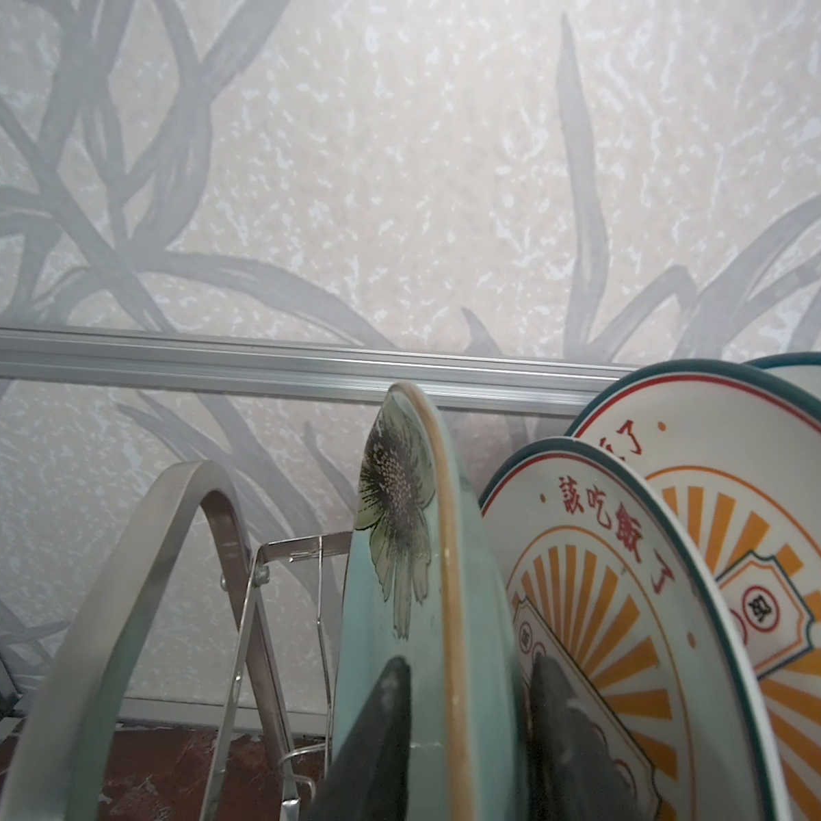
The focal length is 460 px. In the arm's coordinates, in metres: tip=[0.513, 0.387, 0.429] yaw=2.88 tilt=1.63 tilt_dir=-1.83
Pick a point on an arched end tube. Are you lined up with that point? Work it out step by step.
Arched end tube: pixel (131, 568)
Spot straight below the gripper: (459, 678)
Error right in the picture: about -0.088 m
Error up in the picture: about 0.032 m
Picture right, in the arm's axes = (cos(yaw), sin(yaw)) = (cos(2.88), sin(2.88)) = (-0.966, 0.259)
Picture up, in the arm's axes = (-sin(yaw), cos(yaw)) = (-0.259, -0.966)
Move = error right * picture right + error up * picture up = -0.088 * (-0.966, 0.259) + 0.032 * (-0.259, -0.966) = (0.077, -0.054) m
New position = tip + move = (0.513, 0.387) + (0.077, -0.054) = (0.590, 0.333) m
Length of the move = sqrt(0.077^2 + (-0.054)^2) = 0.094 m
Lined up (within 0.02 m)? 0.094 >= 0.02, so no
